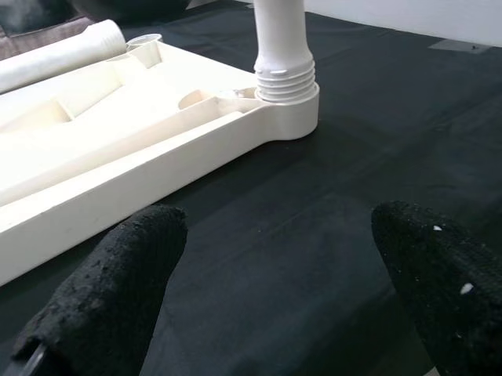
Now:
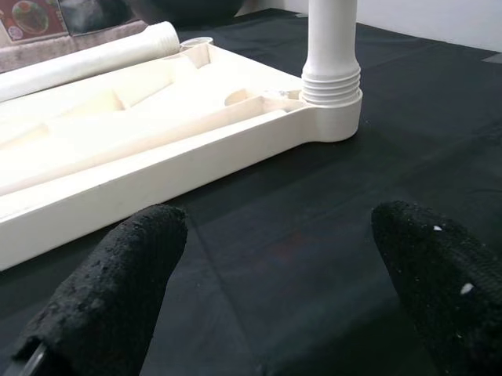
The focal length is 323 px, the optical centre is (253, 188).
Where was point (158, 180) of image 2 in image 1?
[110, 198]
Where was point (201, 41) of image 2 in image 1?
[150, 39]
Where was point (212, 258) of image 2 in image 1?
[176, 277]
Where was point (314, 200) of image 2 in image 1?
[278, 204]
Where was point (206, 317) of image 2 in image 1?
[175, 345]
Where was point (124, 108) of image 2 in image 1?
[69, 119]
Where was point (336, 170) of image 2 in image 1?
[299, 169]
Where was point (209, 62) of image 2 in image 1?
[159, 61]
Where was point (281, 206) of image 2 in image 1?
[245, 213]
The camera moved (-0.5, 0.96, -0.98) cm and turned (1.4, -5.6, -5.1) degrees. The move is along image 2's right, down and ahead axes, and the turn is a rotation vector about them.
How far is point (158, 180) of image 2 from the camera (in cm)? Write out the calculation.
Match in image 1: (110, 198)
Lens distortion: small
Without the rotation = (110, 198) rotated by (-1.4, 5.6, 5.1) degrees = (146, 194)
Shift in y = 194 - 180 = 14 px
Pixels from centre = 194 - 188 = 6 px
Depth = (focal length · move down - pixels from centre · move ahead) / shift = (323 · 0.96 - 6 · (-0.98)) / 14 = (310.08 - (-5.88)) / 14 = 315.96 / 14 = 22.6 cm
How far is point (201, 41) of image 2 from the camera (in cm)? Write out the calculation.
Match in image 1: (150, 39)
Lens distortion: small
Without the rotation = (150, 39) rotated by (-1.4, 5.6, 5.1) degrees = (197, 45)
Shift in x = 197 - 201 = -4 px, too small to triangulate
Depth ≈ 44.8 cm
